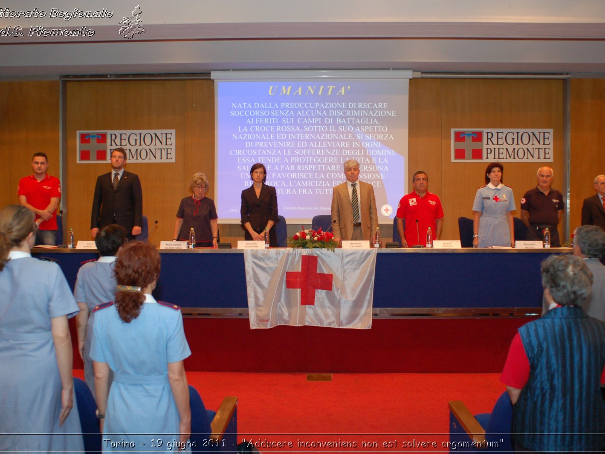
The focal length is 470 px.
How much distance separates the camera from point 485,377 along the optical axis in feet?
12.1

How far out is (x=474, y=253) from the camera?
3698mm

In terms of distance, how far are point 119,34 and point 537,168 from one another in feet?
18.5

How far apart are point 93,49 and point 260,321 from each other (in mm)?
4485

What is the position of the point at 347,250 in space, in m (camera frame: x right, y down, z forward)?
(0.35, 0.18, 3.65)

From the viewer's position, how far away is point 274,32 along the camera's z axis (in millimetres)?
5384

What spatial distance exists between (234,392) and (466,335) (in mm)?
1878

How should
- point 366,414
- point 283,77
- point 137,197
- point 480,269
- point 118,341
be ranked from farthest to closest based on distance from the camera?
point 283,77
point 137,197
point 480,269
point 366,414
point 118,341

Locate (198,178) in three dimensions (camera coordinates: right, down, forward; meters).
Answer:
(-1.06, -0.50, 4.82)

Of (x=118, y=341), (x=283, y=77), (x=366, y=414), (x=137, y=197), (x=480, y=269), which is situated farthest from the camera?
(x=283, y=77)

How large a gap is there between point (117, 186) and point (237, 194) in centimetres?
199

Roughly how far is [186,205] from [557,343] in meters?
4.03

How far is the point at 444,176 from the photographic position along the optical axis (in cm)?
647

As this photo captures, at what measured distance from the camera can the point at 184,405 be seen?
60.4 inches

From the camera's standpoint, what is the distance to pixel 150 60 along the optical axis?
19.7ft

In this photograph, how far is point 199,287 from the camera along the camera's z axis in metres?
3.73

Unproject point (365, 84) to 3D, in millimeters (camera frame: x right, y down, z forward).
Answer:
(833, -1896, 6227)

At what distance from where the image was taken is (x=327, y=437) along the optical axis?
2.67 meters

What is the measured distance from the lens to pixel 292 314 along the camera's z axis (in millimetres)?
3653

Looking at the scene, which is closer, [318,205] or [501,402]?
[501,402]

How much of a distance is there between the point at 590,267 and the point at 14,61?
269 inches

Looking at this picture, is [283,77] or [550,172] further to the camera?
[283,77]

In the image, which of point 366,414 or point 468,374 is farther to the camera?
point 468,374
